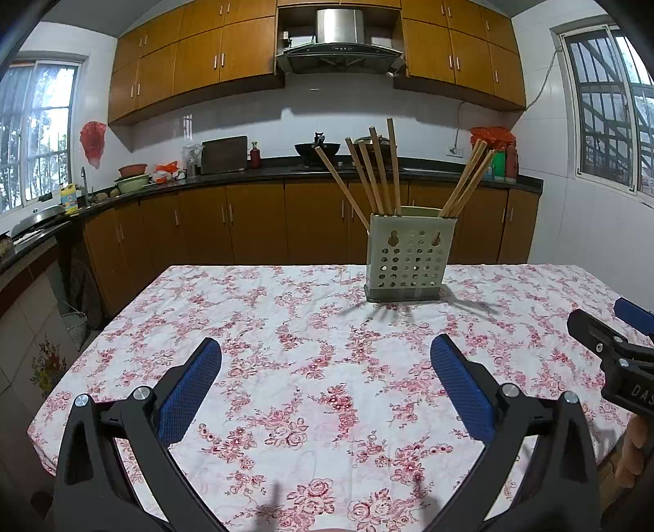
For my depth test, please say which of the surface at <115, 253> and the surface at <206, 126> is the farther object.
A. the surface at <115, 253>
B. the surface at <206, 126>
B. the surface at <206, 126>
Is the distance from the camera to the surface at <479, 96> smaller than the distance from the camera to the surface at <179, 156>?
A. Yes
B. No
A. Yes
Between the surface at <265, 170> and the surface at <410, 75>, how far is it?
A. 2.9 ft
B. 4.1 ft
B. 4.1 ft
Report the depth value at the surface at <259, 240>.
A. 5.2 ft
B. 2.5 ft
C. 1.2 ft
A. 5.2 ft
